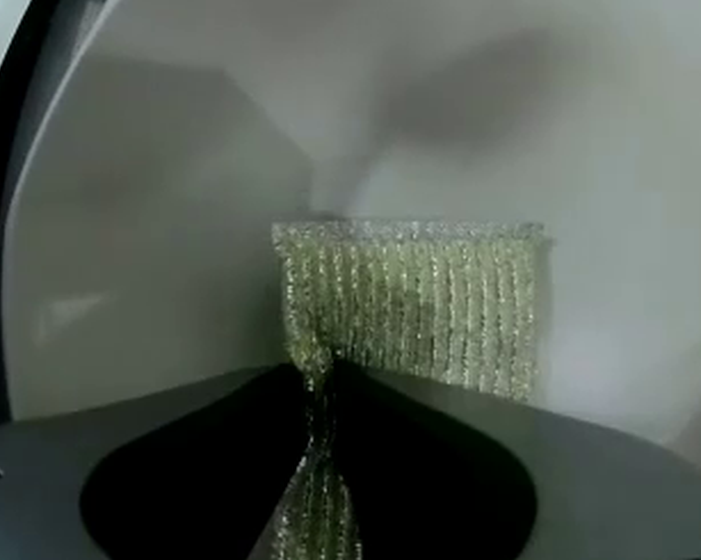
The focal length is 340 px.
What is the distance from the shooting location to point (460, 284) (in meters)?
0.13

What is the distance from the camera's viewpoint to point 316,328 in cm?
12.3

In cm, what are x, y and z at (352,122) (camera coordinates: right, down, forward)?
(0.1, -6.6, 13.5)

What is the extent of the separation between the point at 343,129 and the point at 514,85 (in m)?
0.08

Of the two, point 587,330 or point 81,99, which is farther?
point 587,330

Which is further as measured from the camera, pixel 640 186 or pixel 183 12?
pixel 640 186

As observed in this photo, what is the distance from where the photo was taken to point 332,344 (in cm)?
12.3

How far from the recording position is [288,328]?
0.399 ft

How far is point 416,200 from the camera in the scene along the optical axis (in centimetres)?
13.7

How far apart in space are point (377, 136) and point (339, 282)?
6.5 cm

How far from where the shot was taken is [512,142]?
12.6cm

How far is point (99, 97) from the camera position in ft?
0.27

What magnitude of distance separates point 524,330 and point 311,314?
0.08 m

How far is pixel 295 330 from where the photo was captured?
121 mm

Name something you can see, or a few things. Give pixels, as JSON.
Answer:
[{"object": "greenish mesh scrubber", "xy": [425, 305]}]

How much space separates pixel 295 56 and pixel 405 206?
0.250 ft

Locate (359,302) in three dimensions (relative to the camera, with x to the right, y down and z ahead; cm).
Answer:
(0.3, 0.8, 12.4)
